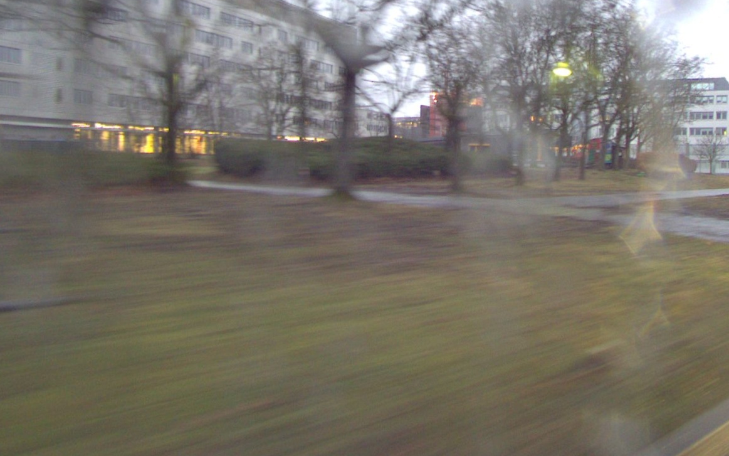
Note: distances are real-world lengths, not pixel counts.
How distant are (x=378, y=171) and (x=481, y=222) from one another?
17.4 metres

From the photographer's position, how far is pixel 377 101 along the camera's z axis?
30719mm

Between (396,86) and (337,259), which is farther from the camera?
(396,86)

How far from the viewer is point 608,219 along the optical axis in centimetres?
1378

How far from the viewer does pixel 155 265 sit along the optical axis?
6980 millimetres

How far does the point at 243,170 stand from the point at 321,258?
18308 millimetres

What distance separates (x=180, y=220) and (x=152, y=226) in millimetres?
997

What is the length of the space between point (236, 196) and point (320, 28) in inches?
223

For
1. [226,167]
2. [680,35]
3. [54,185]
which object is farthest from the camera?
[680,35]

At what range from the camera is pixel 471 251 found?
8310mm

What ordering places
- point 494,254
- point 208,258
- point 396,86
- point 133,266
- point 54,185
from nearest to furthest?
point 133,266 < point 208,258 < point 494,254 < point 54,185 < point 396,86

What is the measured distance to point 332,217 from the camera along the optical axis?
39.7 ft

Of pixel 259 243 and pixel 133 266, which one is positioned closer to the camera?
pixel 133 266

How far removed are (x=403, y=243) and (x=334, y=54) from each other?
248 inches

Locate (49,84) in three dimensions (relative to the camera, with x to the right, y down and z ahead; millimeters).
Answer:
(-37307, -16328, 73962)

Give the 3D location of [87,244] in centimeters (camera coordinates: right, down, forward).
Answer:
(-351, 19, 812)

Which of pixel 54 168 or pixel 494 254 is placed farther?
pixel 54 168

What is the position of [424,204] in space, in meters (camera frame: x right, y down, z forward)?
(1.51, -0.57, 15.71)

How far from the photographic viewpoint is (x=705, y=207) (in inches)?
677

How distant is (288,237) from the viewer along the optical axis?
925cm

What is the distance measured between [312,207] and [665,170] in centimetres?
3817

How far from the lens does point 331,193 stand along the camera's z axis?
14512mm

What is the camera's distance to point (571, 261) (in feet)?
25.9
